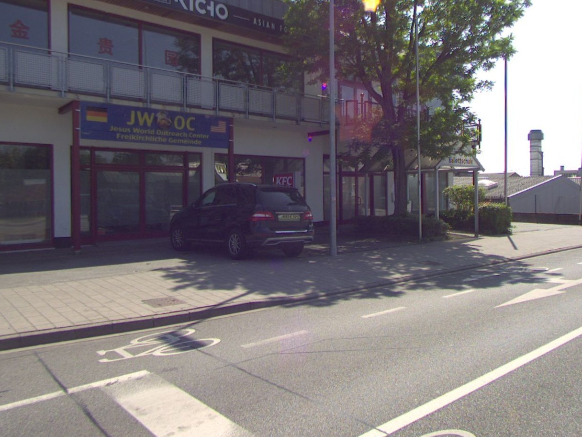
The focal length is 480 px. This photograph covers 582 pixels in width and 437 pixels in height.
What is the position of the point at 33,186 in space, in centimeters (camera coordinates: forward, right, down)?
(1315, -715, -87)

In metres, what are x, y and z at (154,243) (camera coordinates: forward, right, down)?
(14.65, -4.19, 0.74)

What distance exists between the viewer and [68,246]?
44.9 feet

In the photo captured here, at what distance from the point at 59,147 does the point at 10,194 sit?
175cm

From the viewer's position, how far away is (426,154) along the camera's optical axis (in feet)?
51.3

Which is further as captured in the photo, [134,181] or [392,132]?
[392,132]

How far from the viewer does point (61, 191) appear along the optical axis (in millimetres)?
13573

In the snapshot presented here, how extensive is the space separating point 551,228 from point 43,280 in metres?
20.2

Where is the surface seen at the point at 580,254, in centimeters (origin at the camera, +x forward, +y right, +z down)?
(1342, 813, 95)

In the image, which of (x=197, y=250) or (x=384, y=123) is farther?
(x=384, y=123)

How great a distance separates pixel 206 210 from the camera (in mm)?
12179

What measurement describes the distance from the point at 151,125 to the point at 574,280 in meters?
11.0

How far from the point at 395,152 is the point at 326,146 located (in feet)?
12.7

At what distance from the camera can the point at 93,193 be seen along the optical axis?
14.1 metres

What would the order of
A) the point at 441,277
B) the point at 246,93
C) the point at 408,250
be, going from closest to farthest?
the point at 441,277 → the point at 408,250 → the point at 246,93

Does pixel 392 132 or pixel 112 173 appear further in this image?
pixel 392 132

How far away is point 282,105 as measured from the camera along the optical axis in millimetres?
16395

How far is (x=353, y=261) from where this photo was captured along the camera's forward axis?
11.2 m

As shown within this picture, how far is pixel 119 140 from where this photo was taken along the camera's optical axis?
512 inches

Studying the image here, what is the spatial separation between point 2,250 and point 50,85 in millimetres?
4469

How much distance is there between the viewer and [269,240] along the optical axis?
34.7 ft

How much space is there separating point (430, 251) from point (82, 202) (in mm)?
10096

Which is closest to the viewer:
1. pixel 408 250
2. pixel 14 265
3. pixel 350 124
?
pixel 14 265
